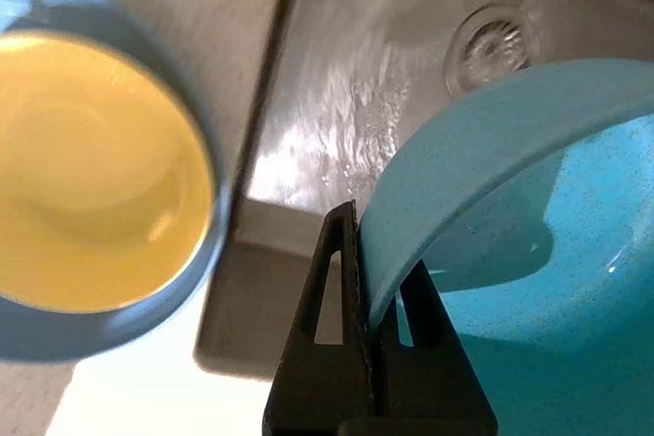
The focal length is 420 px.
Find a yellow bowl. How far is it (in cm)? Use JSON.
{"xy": [60, 178], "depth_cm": 20.8}
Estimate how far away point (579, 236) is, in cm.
14.6
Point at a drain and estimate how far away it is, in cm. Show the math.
Position in the image: (492, 47)
Endpoints: (444, 62), (533, 25)
Size in the image = sqrt((533 - 444)**2 + (62 - 25)**2) = 96 px
Physical size ~ 10.2 cm
Depth = focal length * physical size / size in the image = 420 * 10.2 / 96 = 44.6 cm
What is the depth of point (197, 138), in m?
0.201
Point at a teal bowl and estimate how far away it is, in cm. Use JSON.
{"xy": [552, 190], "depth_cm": 14.1}
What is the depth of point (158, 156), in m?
0.213
